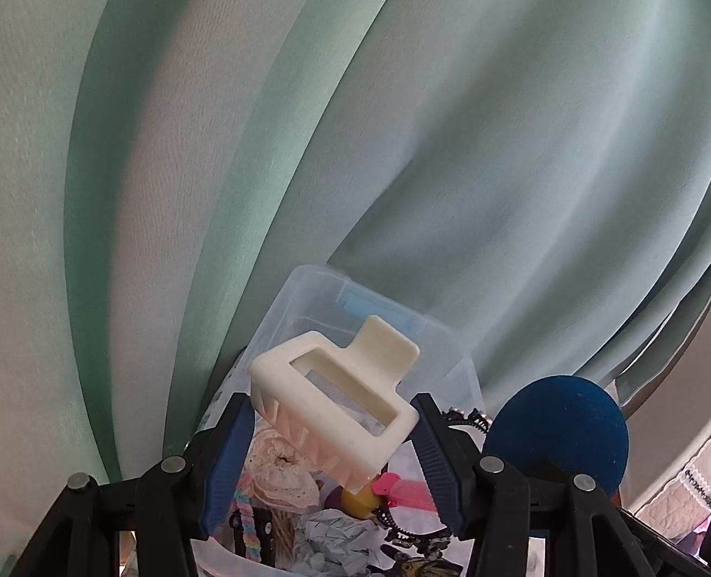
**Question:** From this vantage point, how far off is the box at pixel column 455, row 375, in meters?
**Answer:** I'd say 0.310 meters.

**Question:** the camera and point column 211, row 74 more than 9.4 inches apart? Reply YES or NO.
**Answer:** NO.

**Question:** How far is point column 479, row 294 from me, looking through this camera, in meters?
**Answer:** Close to 0.383 meters.

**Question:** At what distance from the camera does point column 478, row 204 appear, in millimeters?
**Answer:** The depth is 319 millimeters.

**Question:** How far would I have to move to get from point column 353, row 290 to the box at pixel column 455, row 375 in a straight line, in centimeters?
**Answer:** approx 13.8 centimeters

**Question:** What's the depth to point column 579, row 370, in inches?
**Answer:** Maybe 16.3 inches.

